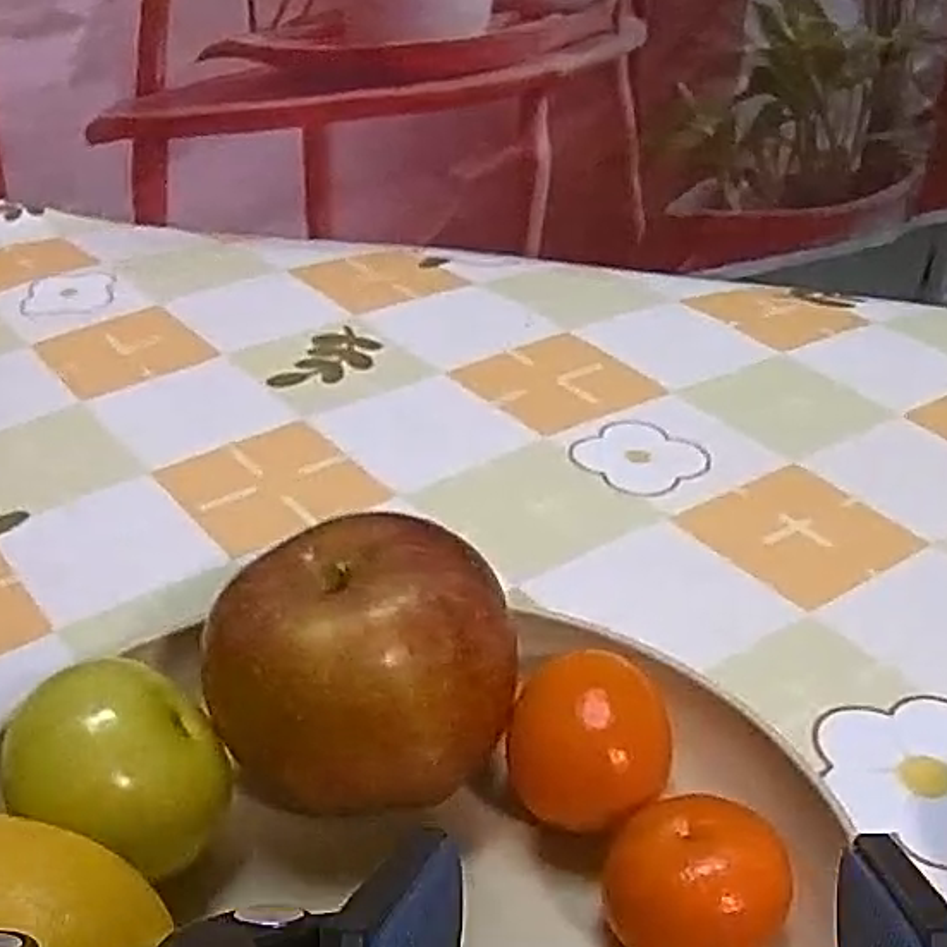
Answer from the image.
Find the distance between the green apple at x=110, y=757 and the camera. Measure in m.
0.23 meters
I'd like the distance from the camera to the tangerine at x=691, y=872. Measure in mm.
237 millimeters
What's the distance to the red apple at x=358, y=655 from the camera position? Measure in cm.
24 centimeters
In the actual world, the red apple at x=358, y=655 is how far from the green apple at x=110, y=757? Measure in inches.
2 inches
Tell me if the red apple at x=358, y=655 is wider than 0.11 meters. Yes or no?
no
